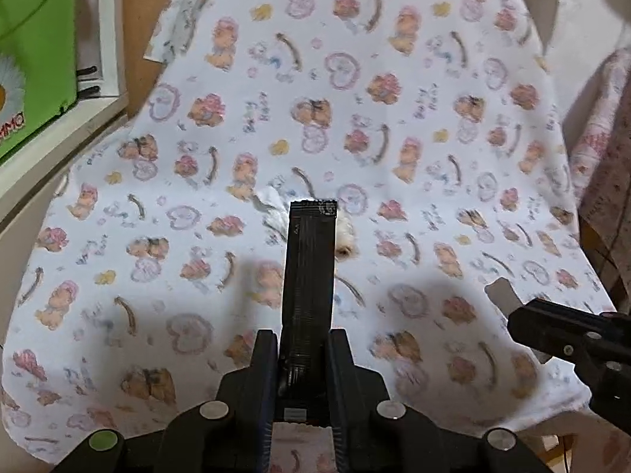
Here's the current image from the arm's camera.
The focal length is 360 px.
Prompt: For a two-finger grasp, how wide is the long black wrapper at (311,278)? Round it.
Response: It's about 2cm across.

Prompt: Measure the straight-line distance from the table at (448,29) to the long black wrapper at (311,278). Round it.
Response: That's roughly 30cm.

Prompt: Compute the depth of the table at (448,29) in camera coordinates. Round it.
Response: 28cm or so.

